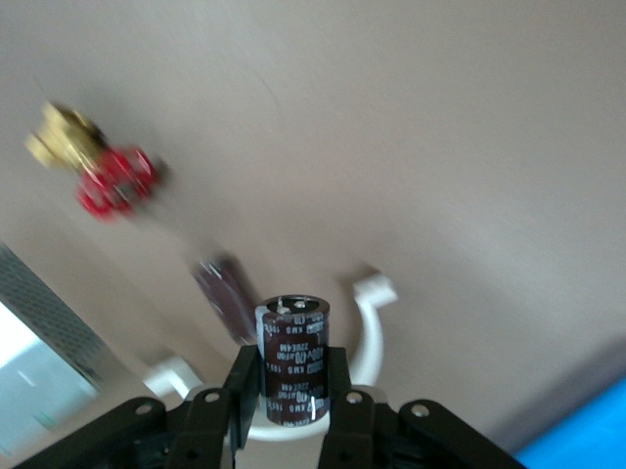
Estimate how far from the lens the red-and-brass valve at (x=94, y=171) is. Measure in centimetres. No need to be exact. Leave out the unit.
22

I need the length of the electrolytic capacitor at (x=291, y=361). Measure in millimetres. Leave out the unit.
51

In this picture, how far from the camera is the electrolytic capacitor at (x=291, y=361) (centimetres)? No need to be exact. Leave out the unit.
14

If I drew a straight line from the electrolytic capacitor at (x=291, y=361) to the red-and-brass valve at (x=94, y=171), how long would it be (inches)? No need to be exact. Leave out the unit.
7

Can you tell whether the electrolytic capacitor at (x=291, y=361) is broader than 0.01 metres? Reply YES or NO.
YES

